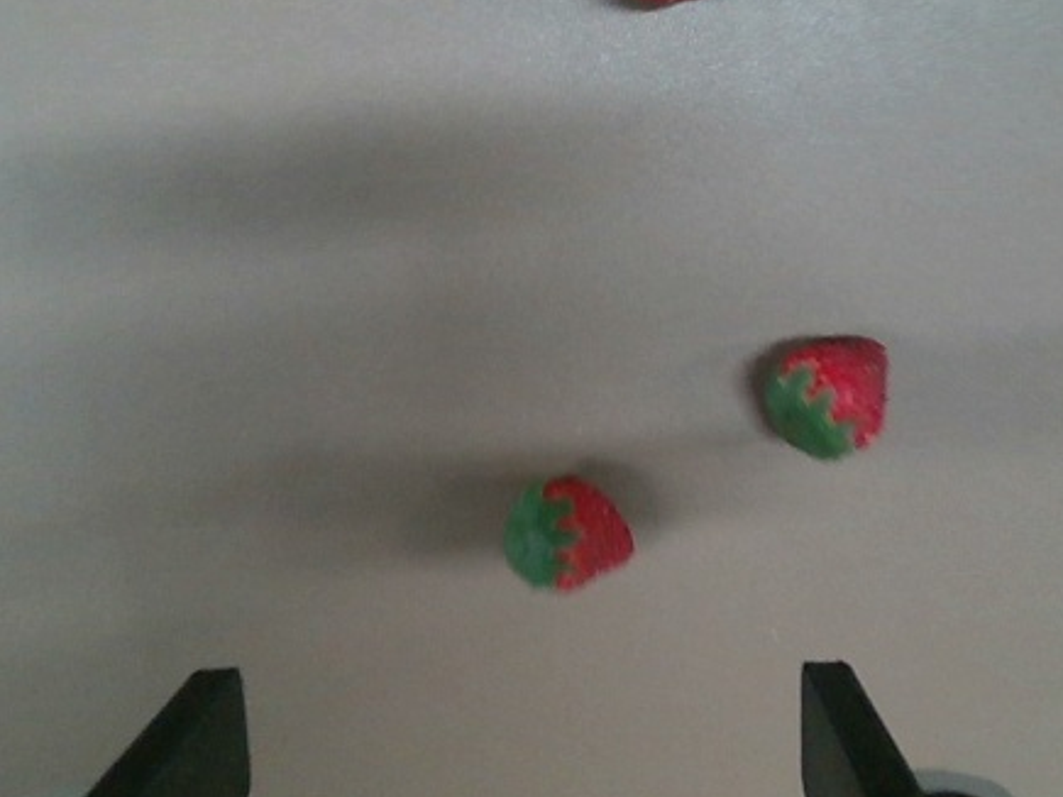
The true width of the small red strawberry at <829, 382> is 3.1 cm.
